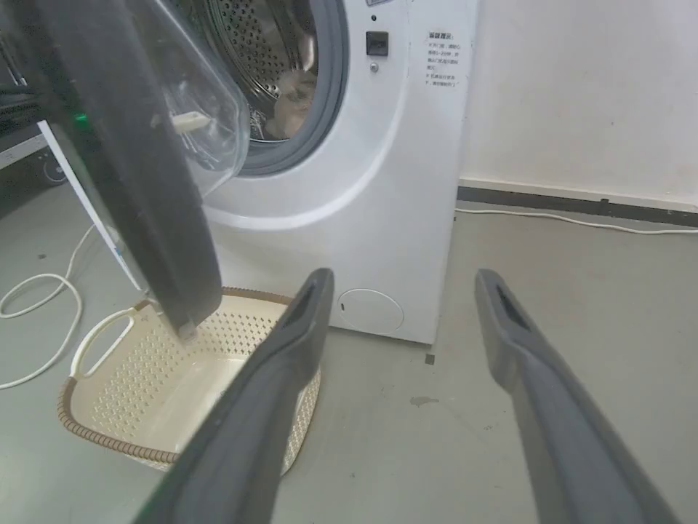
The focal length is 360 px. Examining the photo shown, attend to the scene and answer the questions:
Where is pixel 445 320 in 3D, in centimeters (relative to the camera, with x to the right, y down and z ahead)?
(19.0, 11.6, 69.1)

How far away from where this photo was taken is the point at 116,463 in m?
0.548

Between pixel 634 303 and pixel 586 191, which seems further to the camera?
pixel 586 191

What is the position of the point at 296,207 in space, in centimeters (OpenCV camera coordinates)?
(-7.5, -7.9, 52.1)

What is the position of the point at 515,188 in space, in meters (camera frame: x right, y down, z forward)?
(0.458, -0.205, 0.932)

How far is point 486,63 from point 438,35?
56.3cm

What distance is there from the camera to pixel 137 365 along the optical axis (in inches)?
22.49

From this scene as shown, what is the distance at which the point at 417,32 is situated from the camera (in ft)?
1.048

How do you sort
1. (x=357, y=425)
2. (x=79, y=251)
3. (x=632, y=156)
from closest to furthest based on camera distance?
(x=357, y=425) < (x=632, y=156) < (x=79, y=251)

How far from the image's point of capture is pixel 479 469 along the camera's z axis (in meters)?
0.488

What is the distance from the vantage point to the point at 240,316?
0.603 metres

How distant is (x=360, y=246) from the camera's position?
51.2 centimetres

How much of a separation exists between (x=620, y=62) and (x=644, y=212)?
398 millimetres

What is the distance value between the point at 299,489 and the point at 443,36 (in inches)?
22.62

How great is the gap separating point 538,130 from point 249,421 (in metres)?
0.970

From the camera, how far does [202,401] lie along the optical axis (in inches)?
23.70

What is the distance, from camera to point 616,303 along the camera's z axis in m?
0.678

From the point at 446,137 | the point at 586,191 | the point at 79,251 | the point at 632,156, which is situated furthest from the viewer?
the point at 79,251

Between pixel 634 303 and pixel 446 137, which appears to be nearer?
pixel 446 137

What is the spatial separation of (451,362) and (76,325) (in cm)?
73.8

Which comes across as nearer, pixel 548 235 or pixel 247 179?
pixel 247 179

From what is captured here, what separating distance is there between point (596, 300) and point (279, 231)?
653 mm

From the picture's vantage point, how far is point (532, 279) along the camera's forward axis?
754 mm
